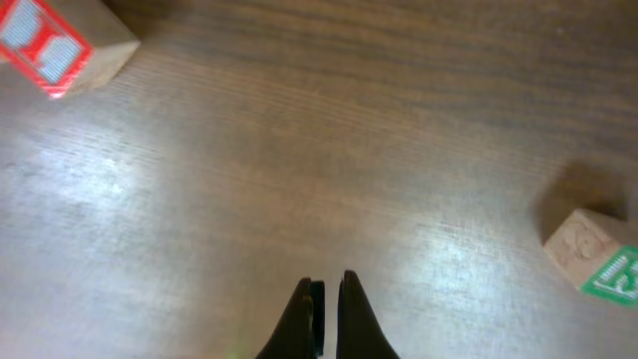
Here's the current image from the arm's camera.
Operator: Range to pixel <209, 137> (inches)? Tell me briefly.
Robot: Around 6.4 inches.
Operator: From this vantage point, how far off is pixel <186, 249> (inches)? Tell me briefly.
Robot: I'd estimate 7.8 inches.
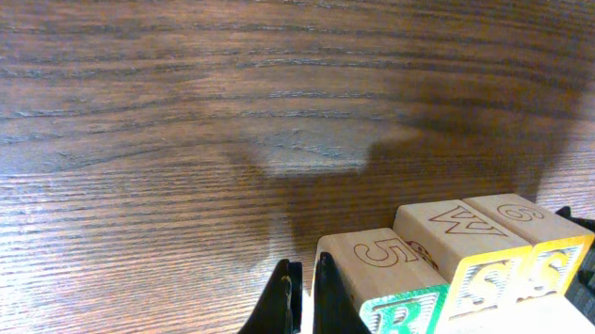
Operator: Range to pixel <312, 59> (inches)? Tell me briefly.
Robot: Around 3.3 inches.
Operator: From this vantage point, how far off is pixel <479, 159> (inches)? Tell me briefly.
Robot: I'd estimate 4.7 inches.
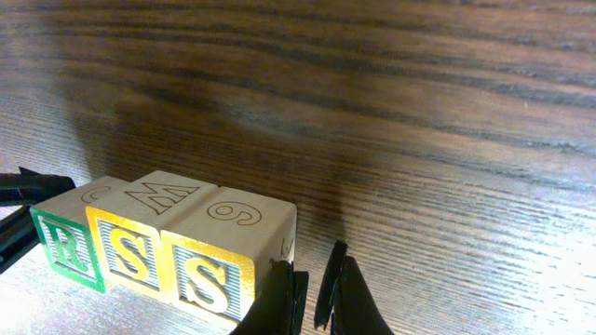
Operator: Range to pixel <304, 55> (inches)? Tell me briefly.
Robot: Around 3.3 inches.
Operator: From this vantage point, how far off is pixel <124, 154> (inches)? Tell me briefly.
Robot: I'd estimate 4.9 inches.
